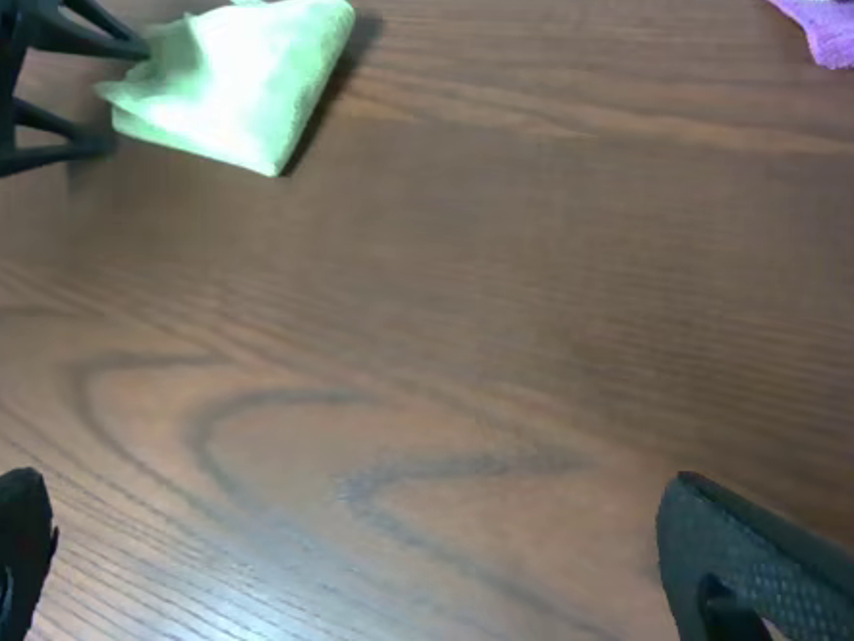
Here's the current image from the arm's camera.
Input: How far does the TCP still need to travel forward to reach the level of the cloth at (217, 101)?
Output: Roughly 334 millimetres ahead of the tips.
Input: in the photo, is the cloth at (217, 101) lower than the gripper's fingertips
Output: No.
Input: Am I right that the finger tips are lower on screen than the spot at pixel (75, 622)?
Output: No.
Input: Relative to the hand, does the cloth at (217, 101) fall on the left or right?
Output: Left for the cloth at (217, 101).
